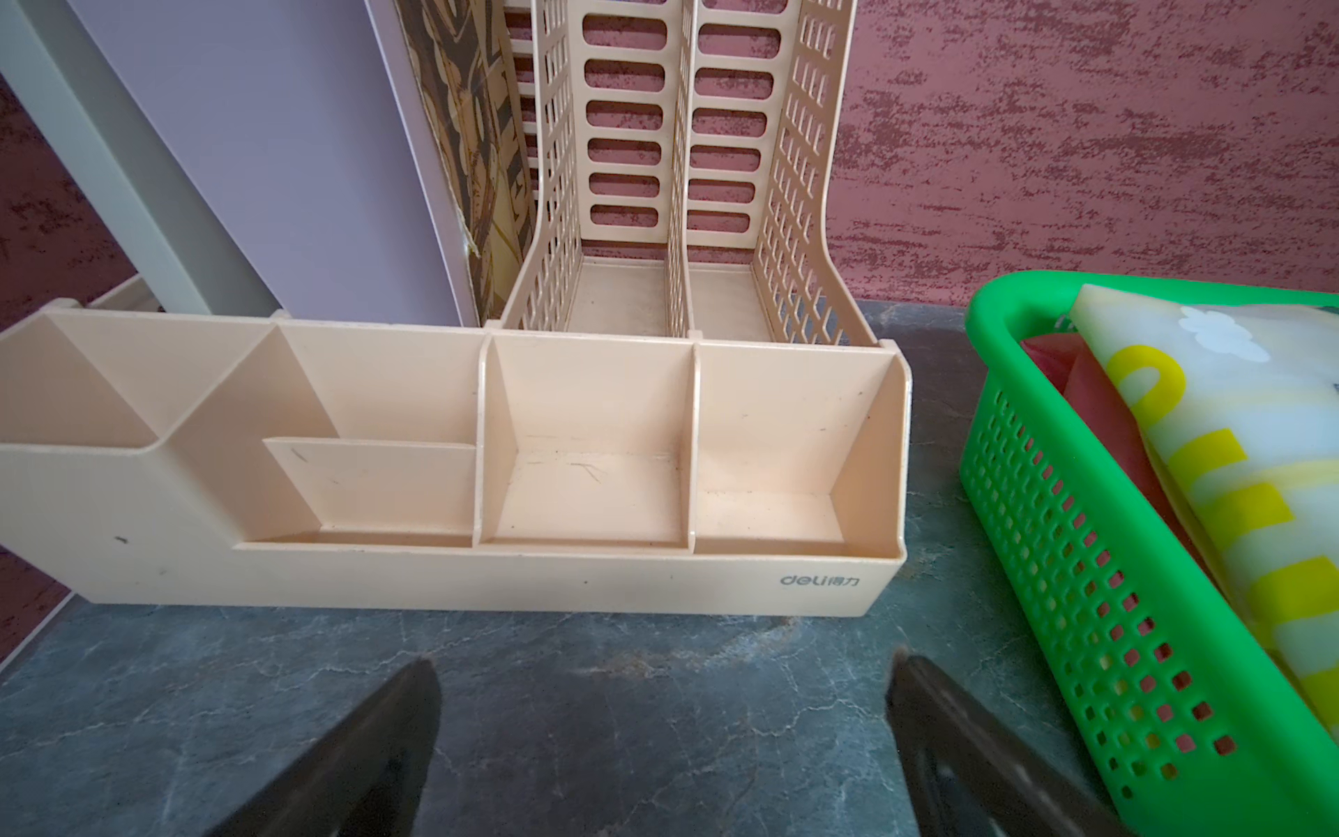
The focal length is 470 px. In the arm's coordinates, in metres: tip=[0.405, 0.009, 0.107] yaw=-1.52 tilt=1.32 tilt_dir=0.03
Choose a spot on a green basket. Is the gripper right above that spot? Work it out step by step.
Green basket: at (1215, 757)
Where the gripper would land: (645, 806)
Gap right in the picture ≈ 0.147 m
Gap up in the picture ≈ -0.002 m
Picture right, in the arm's axes = (cos(yaw), sin(yaw)) = (cos(-1.52), sin(-1.52)) = (0.051, -0.999)
Picture up, in the arm's axes = (-sin(yaw), cos(yaw)) = (0.999, 0.051)
Move = gap right × picture right + gap up × picture up = 0.147 × (0.051, -0.999) + (-0.002) × (0.999, 0.051) = (0.005, -0.147) m
New position = tip + move = (0.405, 0.009) + (0.005, -0.147) = (0.410, -0.138) m
Distance to move = √(0.005² + (-0.147)²) = 0.147 m
Lined up (within 0.02 m)? 0.147 ≥ 0.02, so no
